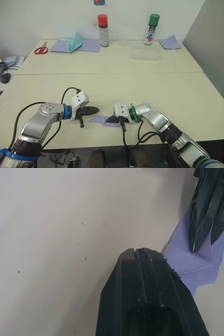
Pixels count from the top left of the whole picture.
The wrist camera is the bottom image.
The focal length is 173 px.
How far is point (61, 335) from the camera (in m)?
0.100
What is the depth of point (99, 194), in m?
0.151
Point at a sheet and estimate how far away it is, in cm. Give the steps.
Pixel: (190, 261)
Opposite edges: (167, 243), (221, 261)
Size in the image = sqrt((221 - 167)^2 + (261 - 243)^2) = 57 px
Physical size ≈ 4.4 cm
Depth = focal length * physical size / size in the image = 173 * 4.4 / 57 = 13.4 cm
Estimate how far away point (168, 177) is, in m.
0.170
